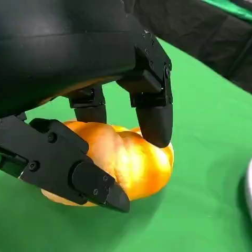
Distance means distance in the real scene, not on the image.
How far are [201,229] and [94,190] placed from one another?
4.79 inches

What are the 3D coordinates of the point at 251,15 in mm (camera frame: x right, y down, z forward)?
(494, -439, 778)

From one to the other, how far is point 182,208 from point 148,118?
0.098m

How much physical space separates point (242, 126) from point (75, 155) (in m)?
0.316

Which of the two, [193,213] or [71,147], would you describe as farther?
[193,213]

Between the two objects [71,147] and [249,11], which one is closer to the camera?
[71,147]

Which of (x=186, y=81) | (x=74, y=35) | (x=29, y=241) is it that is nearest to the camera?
(x=74, y=35)

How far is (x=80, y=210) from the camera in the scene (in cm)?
15.9

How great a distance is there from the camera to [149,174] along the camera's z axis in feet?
0.462

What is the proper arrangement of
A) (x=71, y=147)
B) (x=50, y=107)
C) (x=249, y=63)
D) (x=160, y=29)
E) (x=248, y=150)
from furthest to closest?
1. (x=160, y=29)
2. (x=249, y=63)
3. (x=248, y=150)
4. (x=50, y=107)
5. (x=71, y=147)

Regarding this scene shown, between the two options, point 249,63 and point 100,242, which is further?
point 249,63

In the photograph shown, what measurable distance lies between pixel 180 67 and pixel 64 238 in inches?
15.48

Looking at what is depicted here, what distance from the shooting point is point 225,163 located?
0.247 metres

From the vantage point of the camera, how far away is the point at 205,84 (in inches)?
16.33

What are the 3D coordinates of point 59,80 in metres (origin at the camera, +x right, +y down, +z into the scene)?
(-0.020, -0.013, 0.062)

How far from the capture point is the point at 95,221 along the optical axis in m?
0.156

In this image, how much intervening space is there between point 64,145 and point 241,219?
0.189 metres

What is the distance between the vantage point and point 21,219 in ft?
0.476

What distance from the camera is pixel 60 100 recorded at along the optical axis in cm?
25.5

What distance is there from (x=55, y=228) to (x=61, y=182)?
0.074 m

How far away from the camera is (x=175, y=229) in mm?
167

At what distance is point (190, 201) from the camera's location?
19.2 cm

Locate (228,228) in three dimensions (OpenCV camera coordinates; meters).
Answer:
(0.093, 0.094, 0.180)
